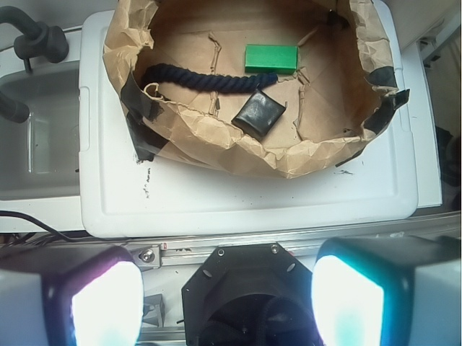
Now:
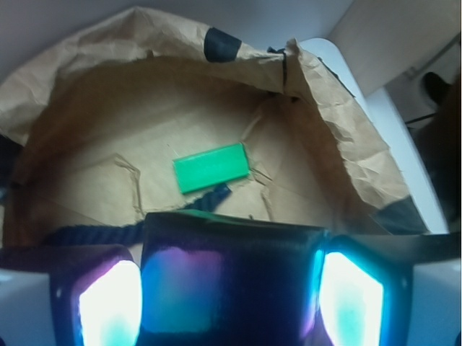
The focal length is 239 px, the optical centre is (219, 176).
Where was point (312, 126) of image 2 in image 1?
[352, 52]
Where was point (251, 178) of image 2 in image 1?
[295, 76]
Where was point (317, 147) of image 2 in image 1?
[350, 69]
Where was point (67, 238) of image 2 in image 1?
[163, 70]
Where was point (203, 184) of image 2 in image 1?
[261, 66]
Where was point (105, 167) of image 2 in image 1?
[200, 37]
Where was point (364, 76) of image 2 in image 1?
[402, 34]
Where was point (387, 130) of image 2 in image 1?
[410, 83]
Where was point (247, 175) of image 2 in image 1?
[293, 72]
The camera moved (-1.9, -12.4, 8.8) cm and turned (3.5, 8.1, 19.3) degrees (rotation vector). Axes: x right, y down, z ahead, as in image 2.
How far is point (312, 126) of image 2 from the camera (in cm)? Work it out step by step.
Match in image 1: (352, 52)
Lens distortion: too large to triangulate
Estimated depth: about 21.0 cm
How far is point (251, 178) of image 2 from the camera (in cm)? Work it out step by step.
Match in image 1: (295, 76)
Lens distortion: small
Without the rotation = (295, 76) rotated by (-3.5, -8.1, -19.3) degrees = (226, 82)
Disparity in y = 82 - 178 = -96 px
Pixels from centre = 82 - 176 = -94 px
Depth = (focal length * move down - pixels from centre * move ahead) / disparity = (239 * (-12.4) - (-94) * 8.8) / (-96) = (-2963.6 - (-827.2)) / (-96) = -2136.4 / (-96) = 22.3 cm
